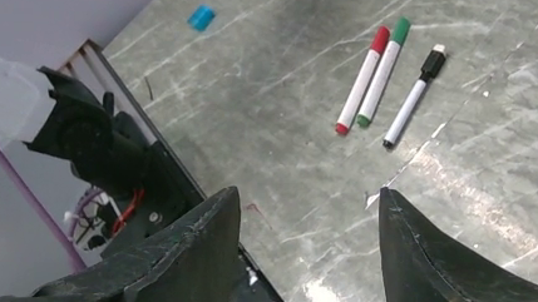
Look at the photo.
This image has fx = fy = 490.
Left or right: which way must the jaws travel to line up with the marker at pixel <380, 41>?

right

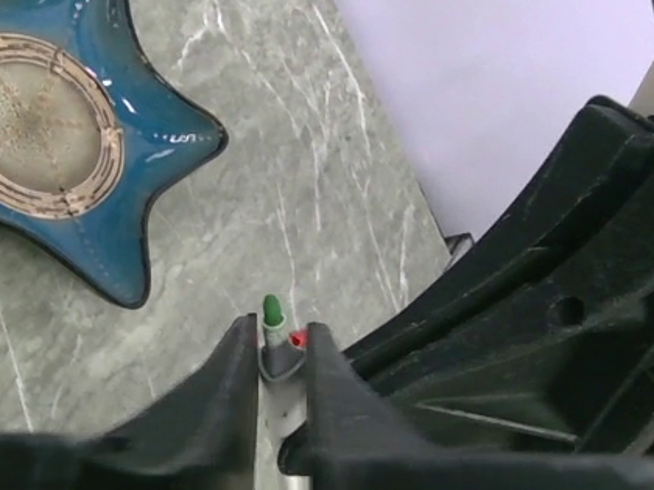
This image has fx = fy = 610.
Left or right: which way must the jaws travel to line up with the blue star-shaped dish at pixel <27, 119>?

left

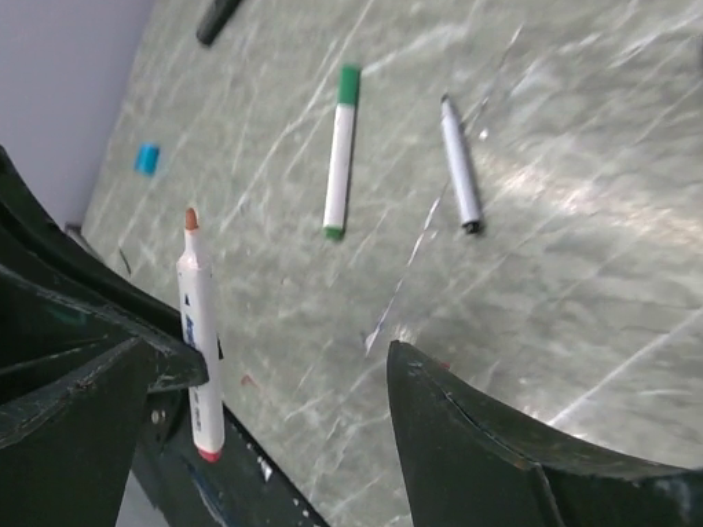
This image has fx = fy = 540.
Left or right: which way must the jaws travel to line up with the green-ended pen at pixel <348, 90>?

right

